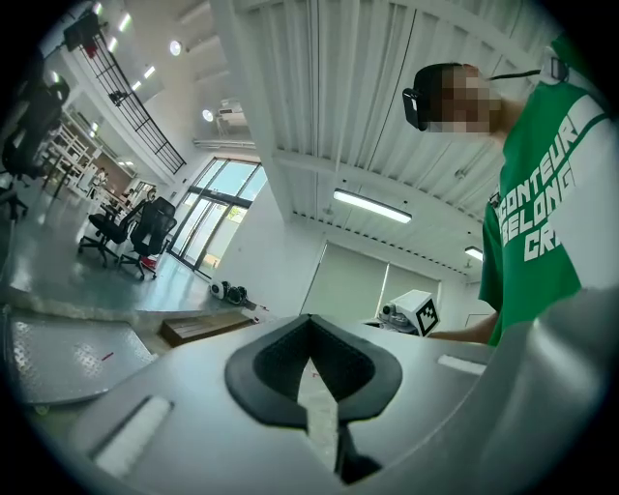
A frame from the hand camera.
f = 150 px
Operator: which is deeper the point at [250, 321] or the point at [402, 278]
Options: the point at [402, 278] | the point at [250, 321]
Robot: the point at [402, 278]
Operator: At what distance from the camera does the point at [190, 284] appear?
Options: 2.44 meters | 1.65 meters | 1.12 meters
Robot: 2.44 meters
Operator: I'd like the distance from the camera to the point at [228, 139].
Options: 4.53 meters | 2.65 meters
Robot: 4.53 meters
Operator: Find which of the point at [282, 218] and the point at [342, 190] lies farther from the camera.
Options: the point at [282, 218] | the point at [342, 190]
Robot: the point at [282, 218]
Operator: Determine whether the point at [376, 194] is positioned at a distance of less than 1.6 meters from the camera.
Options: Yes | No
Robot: No
